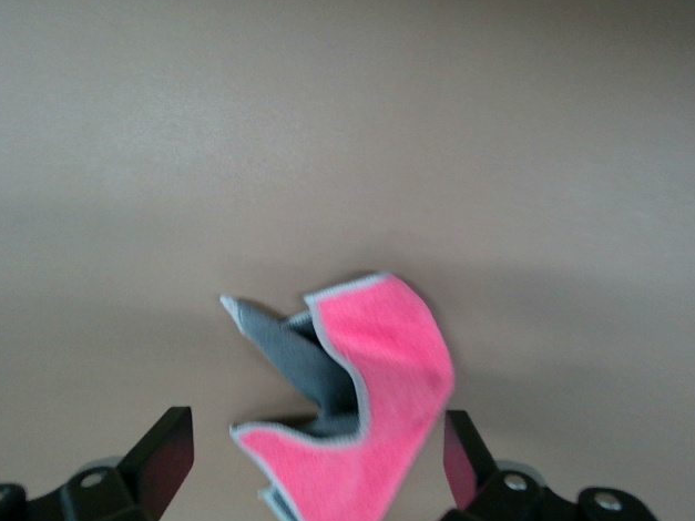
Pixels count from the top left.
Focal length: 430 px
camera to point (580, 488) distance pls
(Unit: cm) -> 30.6
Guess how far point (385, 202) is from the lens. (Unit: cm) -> 28.7
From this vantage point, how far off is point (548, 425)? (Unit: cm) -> 30.1
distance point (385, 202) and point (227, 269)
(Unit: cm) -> 11.8
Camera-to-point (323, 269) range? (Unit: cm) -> 29.5
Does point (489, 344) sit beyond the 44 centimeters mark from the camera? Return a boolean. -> False
